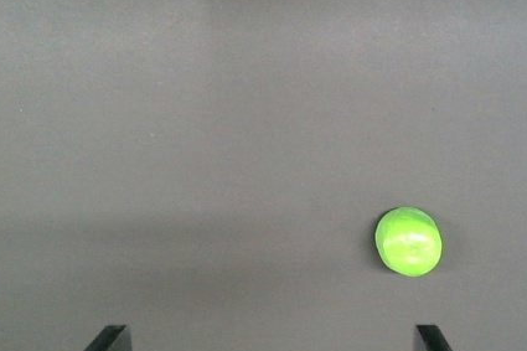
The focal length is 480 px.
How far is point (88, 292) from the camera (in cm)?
63.0
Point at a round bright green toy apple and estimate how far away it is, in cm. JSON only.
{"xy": [408, 236], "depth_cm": 53.3}
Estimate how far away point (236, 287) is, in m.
0.621
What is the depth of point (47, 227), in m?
0.616
